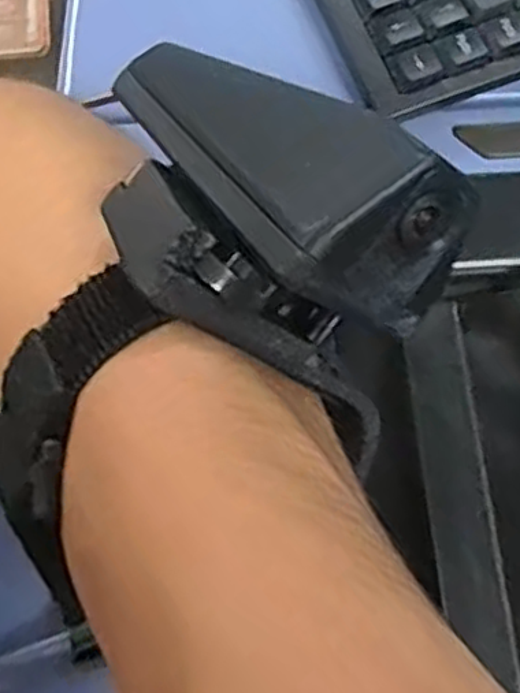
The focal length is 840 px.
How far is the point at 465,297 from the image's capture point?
12.46 inches

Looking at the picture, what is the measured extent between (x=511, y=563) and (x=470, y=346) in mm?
74

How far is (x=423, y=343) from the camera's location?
30.1 cm

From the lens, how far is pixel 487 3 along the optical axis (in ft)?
1.004

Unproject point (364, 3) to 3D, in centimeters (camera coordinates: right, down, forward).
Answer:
(4.1, -13.3, 30.9)

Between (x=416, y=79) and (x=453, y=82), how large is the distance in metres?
0.015

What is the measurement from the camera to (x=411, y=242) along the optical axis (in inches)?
4.83

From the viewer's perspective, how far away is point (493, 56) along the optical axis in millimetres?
303

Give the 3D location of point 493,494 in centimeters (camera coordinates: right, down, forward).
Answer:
(8.2, 5.0, 30.8)

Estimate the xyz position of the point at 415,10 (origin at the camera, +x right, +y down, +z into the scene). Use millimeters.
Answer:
(60, -129, 307)

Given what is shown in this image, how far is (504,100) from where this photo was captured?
0.319 metres

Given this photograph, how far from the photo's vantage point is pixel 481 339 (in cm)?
31.5

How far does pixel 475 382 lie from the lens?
315mm

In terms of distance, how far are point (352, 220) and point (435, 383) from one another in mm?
195

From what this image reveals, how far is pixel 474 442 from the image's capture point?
0.309m
